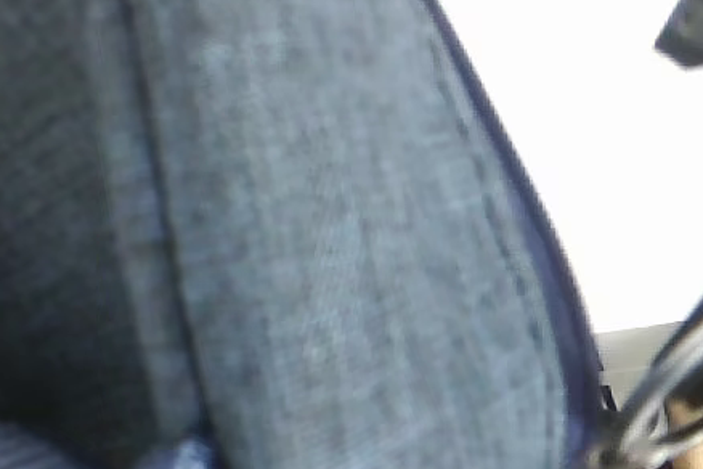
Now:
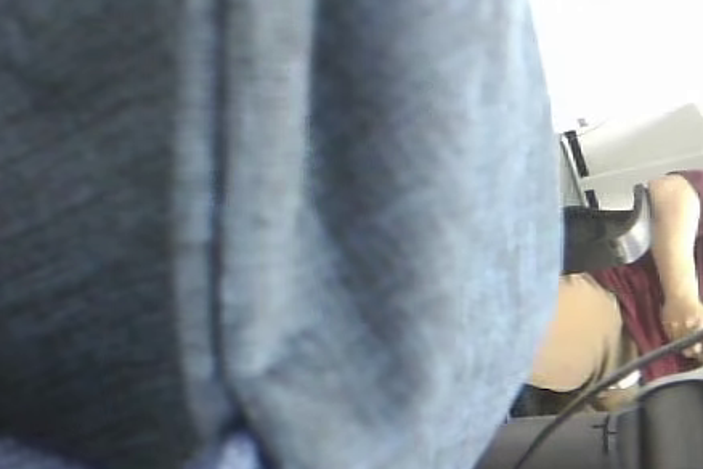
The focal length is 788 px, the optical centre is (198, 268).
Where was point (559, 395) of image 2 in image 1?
out of view
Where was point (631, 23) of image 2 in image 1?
[639, 247]
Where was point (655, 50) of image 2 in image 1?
[663, 274]
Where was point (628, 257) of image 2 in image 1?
[647, 466]
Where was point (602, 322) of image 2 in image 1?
out of view
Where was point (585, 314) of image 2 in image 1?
out of view
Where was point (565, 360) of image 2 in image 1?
out of view
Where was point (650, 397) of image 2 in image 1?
out of view
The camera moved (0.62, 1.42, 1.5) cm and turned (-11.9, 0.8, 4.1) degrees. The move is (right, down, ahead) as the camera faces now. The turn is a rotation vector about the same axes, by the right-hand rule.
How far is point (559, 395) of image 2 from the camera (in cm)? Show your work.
In image 1: out of view, so can't triangulate
Depth ≈ 138.9 cm
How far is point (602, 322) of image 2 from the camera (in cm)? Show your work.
In image 1: out of view, so can't triangulate
Depth ≈ 134.6 cm
